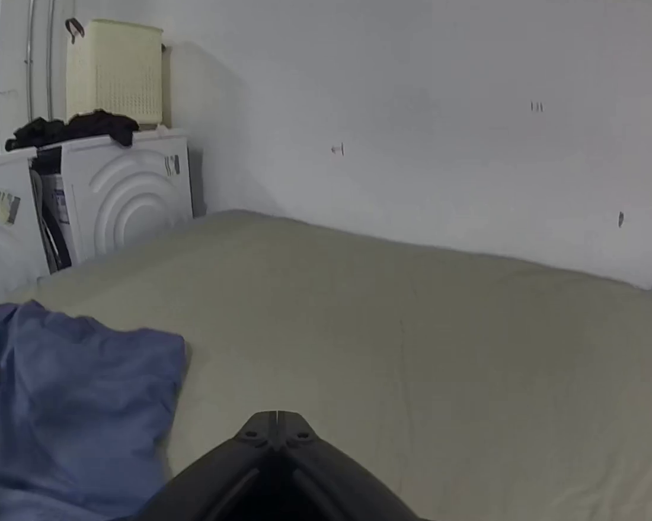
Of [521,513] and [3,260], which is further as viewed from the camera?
[3,260]

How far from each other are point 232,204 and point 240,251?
596 mm

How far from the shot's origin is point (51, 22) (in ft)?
3.510

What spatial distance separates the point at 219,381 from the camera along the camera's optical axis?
1.323 ft

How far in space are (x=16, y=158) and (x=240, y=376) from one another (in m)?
0.840

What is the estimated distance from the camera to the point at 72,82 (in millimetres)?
964

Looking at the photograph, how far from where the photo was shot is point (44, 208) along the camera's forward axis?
773mm

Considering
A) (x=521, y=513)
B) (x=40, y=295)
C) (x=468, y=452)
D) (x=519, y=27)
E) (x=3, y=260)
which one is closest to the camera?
(x=521, y=513)

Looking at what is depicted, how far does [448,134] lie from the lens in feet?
3.180

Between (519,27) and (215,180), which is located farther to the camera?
(215,180)

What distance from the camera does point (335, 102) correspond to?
107.6cm

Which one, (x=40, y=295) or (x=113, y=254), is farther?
(x=113, y=254)

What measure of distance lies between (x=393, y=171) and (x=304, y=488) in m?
1.090

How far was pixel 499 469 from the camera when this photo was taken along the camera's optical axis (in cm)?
28.4

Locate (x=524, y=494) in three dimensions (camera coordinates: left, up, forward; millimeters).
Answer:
(-210, -230, 249)

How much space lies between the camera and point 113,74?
997 millimetres

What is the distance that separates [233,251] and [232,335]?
15.05 inches

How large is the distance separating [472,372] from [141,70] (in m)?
1.513

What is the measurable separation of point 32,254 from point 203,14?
1179 millimetres

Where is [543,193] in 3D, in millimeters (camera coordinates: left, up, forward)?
(-676, 207, 902)

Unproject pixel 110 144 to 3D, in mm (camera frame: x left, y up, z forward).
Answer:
(674, 381, 882)

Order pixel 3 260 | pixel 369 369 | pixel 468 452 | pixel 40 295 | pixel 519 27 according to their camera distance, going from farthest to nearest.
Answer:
pixel 519 27 → pixel 3 260 → pixel 40 295 → pixel 369 369 → pixel 468 452

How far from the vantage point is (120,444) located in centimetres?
27.6
